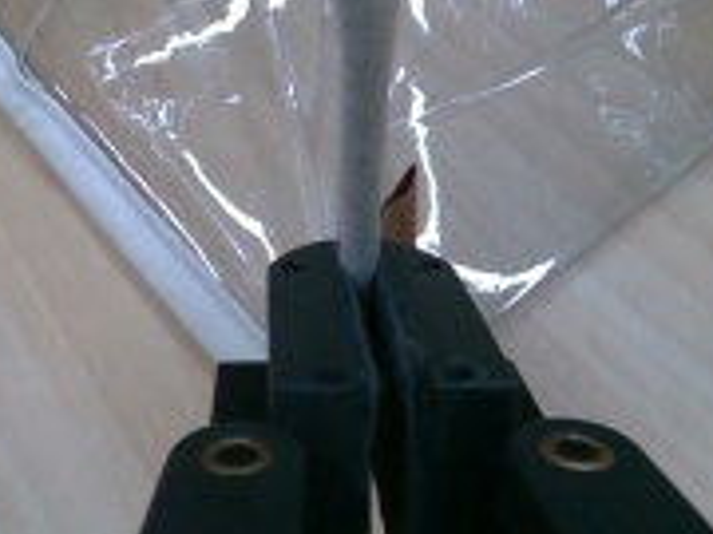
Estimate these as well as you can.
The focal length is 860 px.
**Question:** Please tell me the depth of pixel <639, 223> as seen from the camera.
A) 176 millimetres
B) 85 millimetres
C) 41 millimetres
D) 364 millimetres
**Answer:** A) 176 millimetres

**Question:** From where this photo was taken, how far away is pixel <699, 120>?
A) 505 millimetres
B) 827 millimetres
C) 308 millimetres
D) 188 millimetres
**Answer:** D) 188 millimetres

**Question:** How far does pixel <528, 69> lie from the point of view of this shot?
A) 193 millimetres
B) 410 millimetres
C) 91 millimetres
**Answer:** A) 193 millimetres

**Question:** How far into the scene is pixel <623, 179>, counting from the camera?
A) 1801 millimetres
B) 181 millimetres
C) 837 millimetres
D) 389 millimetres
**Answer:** B) 181 millimetres

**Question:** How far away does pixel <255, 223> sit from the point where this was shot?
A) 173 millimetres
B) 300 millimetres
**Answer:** A) 173 millimetres

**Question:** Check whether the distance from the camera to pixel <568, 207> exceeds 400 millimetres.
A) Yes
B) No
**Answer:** B) No

